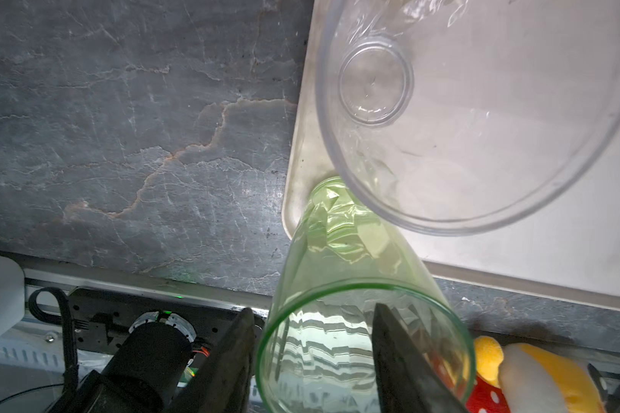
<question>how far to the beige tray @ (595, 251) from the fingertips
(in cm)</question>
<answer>about 30.0 centimetres</answer>
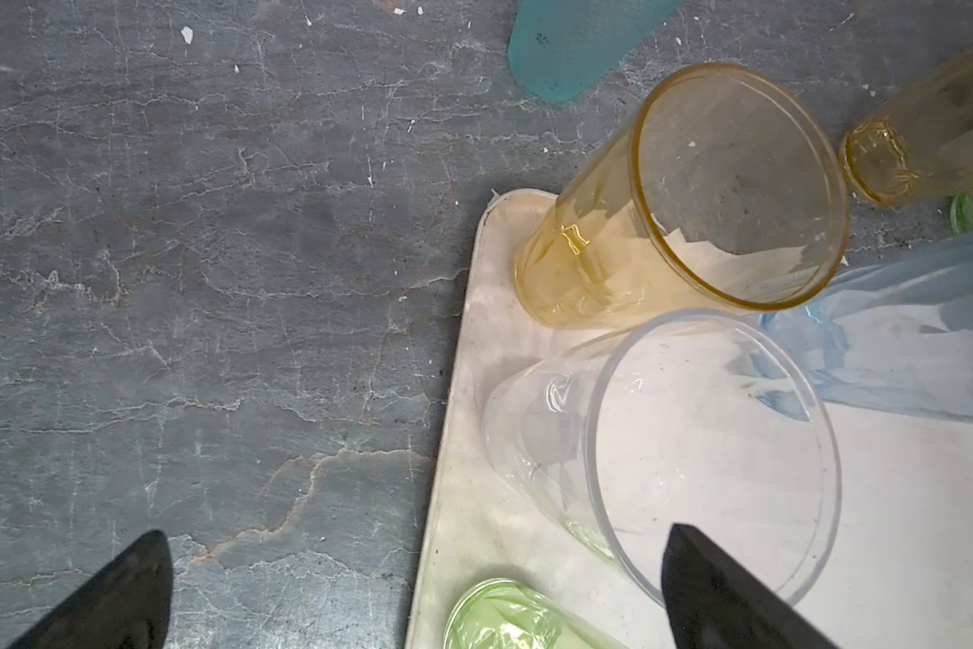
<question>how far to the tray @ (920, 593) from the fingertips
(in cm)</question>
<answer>about 39.1 centimetres</answer>
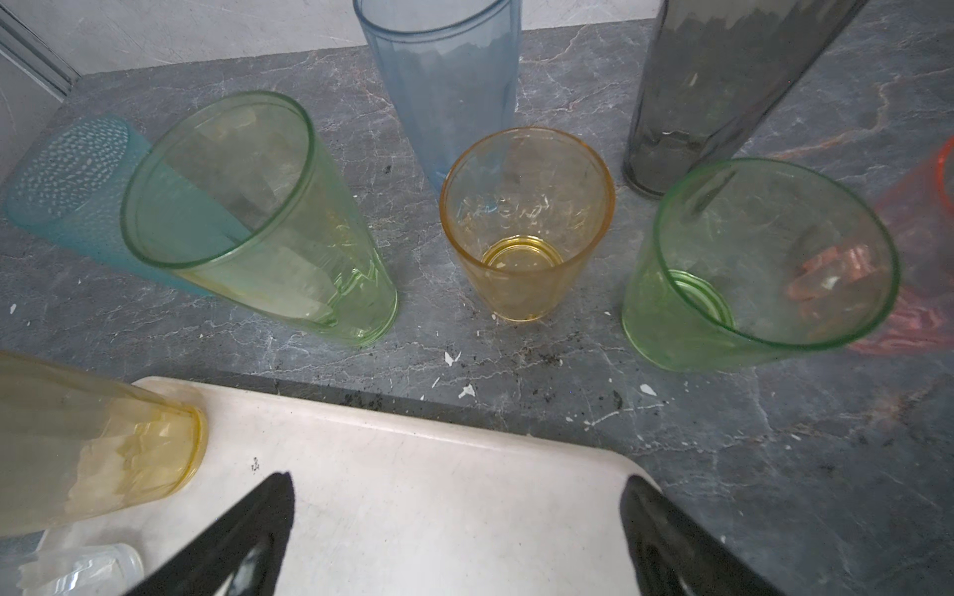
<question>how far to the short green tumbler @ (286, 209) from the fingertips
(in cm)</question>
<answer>about 10.4 centimetres</answer>
